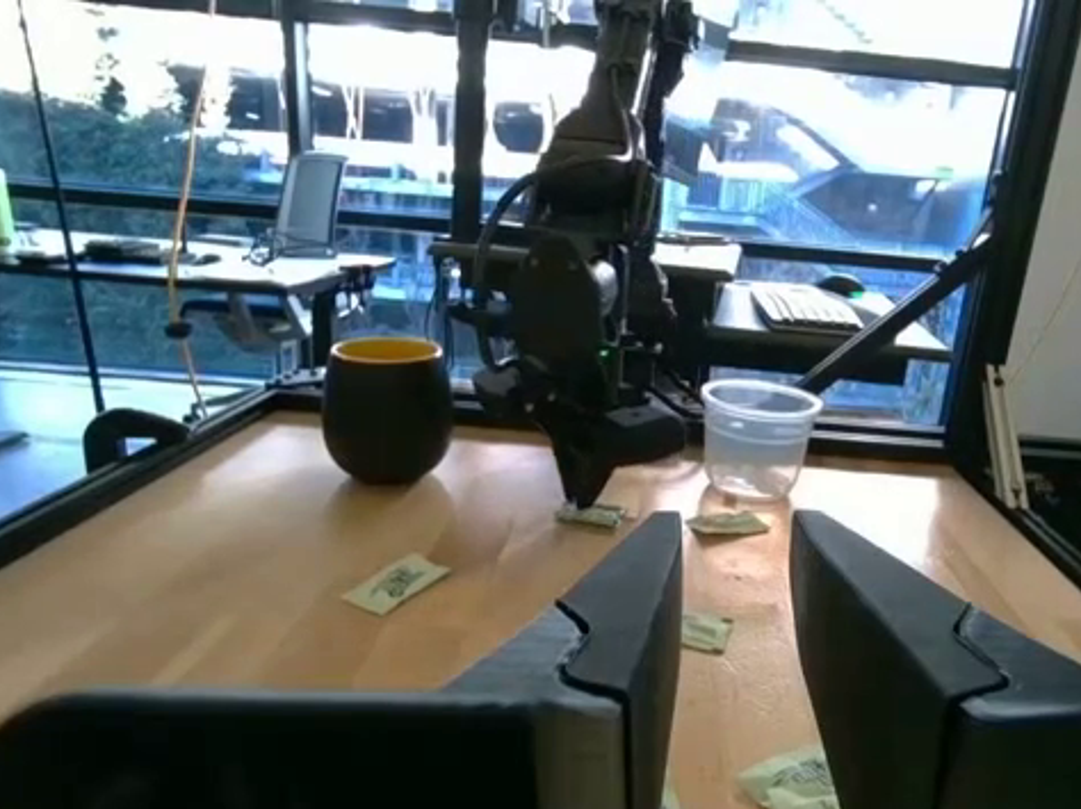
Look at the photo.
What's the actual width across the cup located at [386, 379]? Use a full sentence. For the cup located at [386, 379], the width is 0.100 meters.
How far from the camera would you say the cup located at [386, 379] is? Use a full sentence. The range from the camera to the cup located at [386, 379] is 0.570 meters.
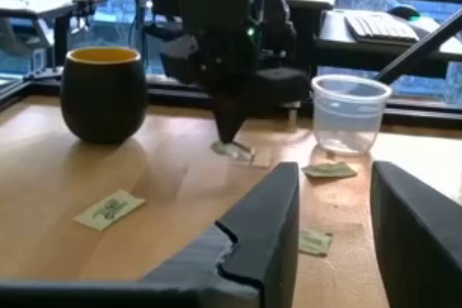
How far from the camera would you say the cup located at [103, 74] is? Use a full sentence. The range from the camera to the cup located at [103, 74] is 0.570 meters.
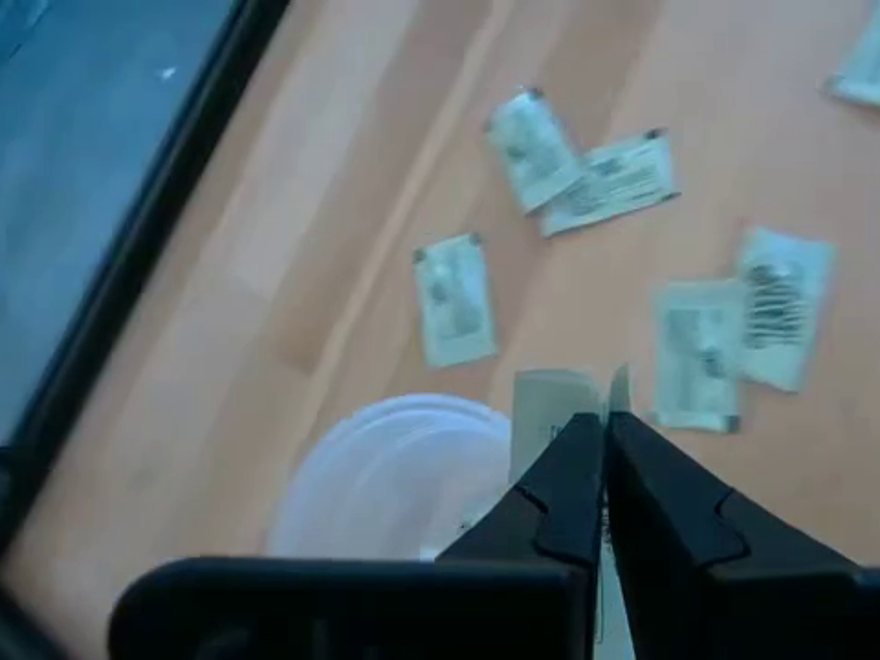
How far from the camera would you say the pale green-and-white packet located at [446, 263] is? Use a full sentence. The range from the camera to the pale green-and-white packet located at [446, 263] is 0.291 meters.
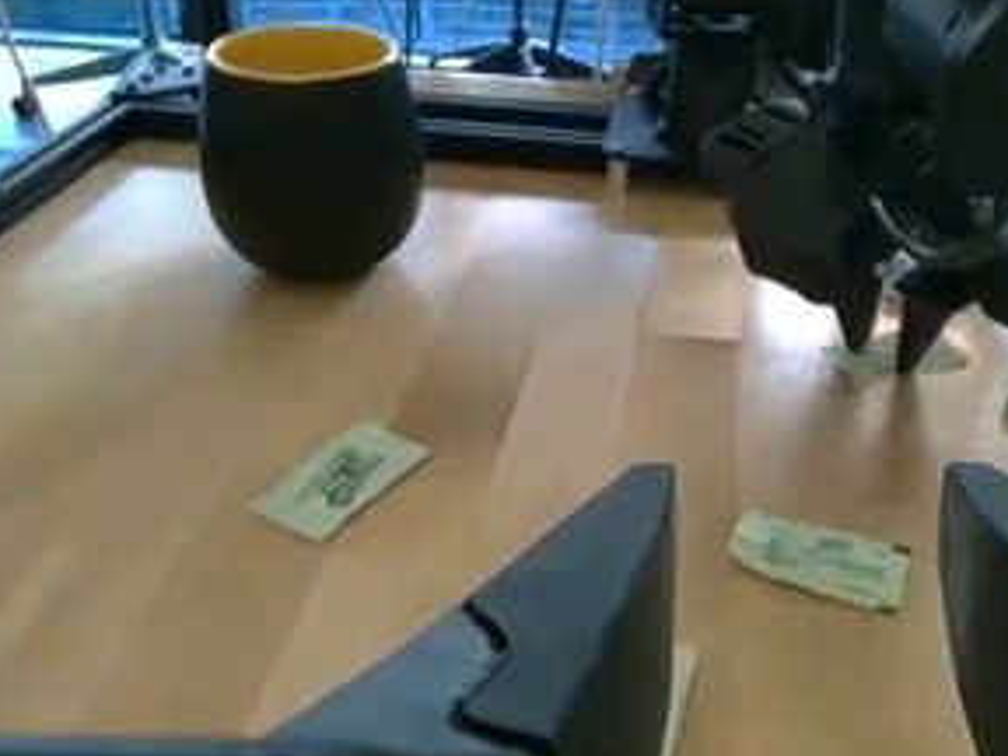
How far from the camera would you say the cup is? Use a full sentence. The range from the camera to the cup is 0.509 meters.
